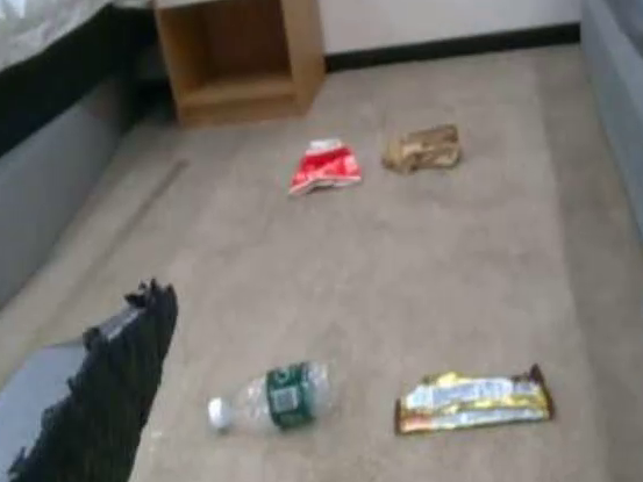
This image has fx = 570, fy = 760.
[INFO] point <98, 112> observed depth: 163.6 cm
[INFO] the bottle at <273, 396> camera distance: 76.7 cm
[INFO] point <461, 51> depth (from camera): 185.8 cm
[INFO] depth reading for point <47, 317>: 113.6 cm
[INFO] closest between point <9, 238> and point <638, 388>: point <638, 388>
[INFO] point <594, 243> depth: 97.7 cm
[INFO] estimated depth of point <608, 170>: 115.0 cm
